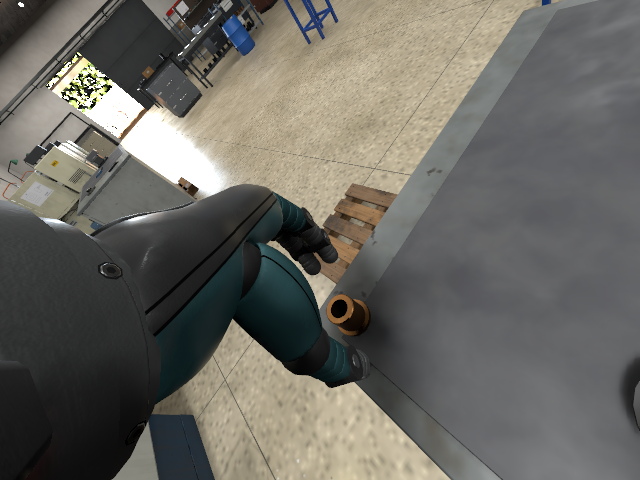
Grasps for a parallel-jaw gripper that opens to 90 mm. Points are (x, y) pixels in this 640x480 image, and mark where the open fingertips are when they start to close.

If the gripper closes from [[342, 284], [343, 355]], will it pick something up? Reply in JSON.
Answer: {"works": true}

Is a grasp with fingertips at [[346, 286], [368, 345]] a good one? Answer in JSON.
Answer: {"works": true}

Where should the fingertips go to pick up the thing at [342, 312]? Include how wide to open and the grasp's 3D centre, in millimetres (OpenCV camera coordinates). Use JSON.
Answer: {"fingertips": [[340, 339], [364, 295]], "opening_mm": 53, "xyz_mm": [36, 84, 285]}

